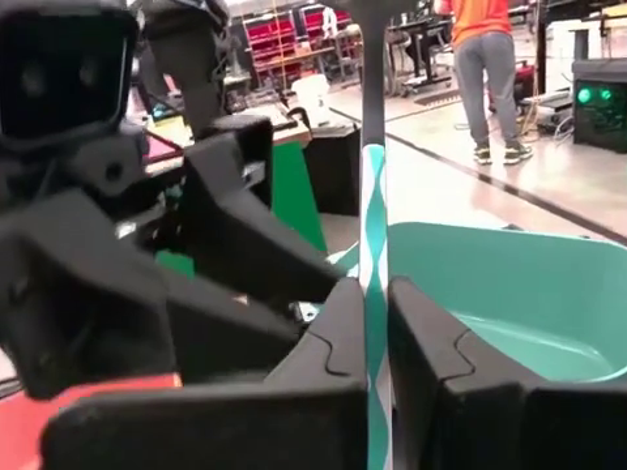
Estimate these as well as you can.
Depth of the spoon at x=372, y=222 from the viewer?
0.3ft
Distance of point x=388, y=370 from camera < 0.42ft?
Yes
Please report the distance between the lens and point x=563, y=257.
1.3ft
How far is it from point x=478, y=172 over to the spoon at x=372, y=222?
10.8ft
How far is point x=550, y=144 from me, looking through this camera?
11.3ft
Let me know how far beyond point x=56, y=72 point x=478, y=172 sits along the viewing direction.
9.8ft
How far is point x=497, y=33 from me, looking through this camera?
9.0ft
